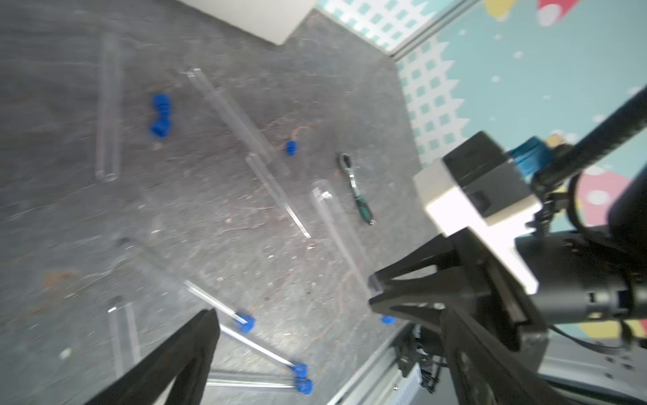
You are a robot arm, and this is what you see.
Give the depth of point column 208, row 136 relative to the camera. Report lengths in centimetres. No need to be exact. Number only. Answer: 30
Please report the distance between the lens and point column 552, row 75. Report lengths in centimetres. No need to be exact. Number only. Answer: 56
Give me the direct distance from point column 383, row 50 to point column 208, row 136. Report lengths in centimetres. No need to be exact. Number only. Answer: 69
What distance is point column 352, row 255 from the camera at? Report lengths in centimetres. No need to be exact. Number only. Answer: 44
